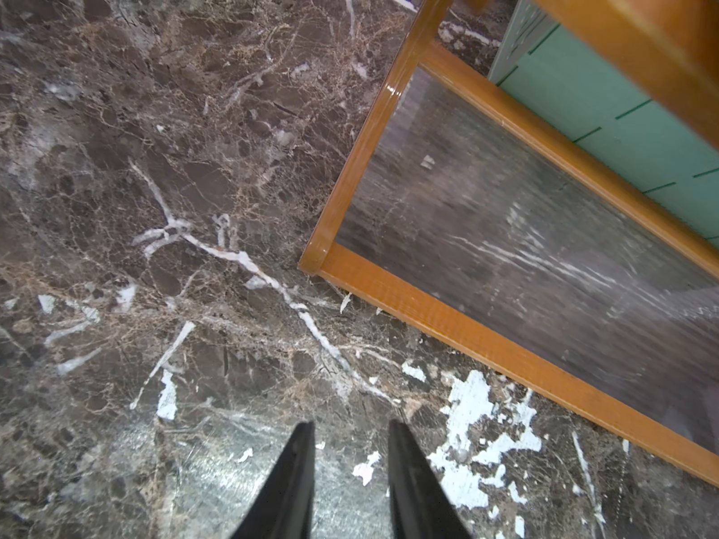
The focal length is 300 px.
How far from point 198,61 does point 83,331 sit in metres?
0.175

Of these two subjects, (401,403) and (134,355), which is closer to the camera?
(134,355)

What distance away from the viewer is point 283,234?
0.670 feet

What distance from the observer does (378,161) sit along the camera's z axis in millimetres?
226

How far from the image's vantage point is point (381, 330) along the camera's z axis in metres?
0.217

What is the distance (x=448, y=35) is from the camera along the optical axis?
25.2cm

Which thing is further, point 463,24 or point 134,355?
point 463,24

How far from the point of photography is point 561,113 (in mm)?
217

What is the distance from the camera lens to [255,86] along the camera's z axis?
20.8 centimetres

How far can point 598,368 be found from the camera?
0.862ft

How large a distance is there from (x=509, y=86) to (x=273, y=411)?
26.6cm

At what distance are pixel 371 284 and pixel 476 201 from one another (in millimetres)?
117

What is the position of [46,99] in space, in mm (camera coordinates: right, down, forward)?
(-187, -95, 175)

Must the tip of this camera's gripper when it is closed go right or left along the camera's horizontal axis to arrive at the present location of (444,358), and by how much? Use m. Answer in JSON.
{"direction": "right", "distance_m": 0.066}

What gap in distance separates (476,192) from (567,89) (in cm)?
8.1

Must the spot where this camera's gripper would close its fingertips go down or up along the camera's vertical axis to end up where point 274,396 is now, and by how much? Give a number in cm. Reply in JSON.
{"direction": "down", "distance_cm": 2.7}

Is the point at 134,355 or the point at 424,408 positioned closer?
the point at 134,355

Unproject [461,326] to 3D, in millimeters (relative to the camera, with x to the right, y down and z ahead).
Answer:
(69, 36, 208)

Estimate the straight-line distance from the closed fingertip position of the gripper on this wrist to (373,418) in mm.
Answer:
124

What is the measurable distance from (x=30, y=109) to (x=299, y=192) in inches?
6.34

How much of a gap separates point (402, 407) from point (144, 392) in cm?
16.4

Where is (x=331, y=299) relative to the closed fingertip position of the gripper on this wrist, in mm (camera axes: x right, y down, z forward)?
(-17, -30, 114)

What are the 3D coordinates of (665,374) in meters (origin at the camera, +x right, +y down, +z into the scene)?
(0.278, 0.089, 0.281)

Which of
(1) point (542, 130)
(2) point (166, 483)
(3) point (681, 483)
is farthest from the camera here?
(3) point (681, 483)

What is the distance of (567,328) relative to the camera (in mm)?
258

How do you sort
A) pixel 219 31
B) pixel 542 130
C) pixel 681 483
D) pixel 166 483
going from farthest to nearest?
1. pixel 681 483
2. pixel 542 130
3. pixel 219 31
4. pixel 166 483

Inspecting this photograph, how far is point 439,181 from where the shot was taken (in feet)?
0.780
